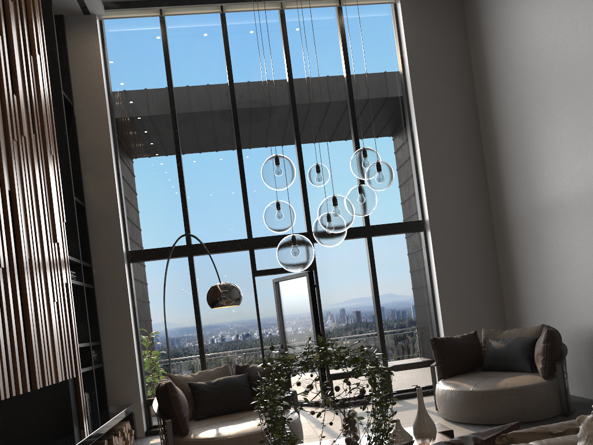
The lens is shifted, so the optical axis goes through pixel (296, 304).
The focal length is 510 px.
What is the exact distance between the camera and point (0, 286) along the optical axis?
3720 mm

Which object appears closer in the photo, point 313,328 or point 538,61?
point 538,61

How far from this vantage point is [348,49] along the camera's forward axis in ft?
24.7

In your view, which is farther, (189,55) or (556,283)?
(189,55)

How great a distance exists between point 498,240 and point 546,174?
140cm

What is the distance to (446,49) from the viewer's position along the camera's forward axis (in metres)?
7.41

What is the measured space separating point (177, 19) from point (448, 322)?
229 inches

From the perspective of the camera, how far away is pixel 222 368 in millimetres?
5715

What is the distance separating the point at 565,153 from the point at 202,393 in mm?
4761

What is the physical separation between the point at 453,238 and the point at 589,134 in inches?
92.4

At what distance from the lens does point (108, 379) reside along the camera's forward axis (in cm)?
672

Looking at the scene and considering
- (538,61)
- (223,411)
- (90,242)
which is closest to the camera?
(223,411)

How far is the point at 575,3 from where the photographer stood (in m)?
5.22

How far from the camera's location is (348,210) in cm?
314

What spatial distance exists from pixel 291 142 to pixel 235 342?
300 cm

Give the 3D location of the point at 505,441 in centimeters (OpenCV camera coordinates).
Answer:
(74, 48, 179)

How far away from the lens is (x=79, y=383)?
17.0 feet

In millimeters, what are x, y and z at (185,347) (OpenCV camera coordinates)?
(-1564, 601, 7110)

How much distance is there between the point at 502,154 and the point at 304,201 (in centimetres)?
277

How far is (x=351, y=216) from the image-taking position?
3.16m

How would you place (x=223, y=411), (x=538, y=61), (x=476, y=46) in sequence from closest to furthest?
1. (x=223, y=411)
2. (x=538, y=61)
3. (x=476, y=46)

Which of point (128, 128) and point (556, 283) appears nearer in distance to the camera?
point (556, 283)

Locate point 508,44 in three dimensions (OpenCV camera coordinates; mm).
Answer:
(2708, -3318, 6468)
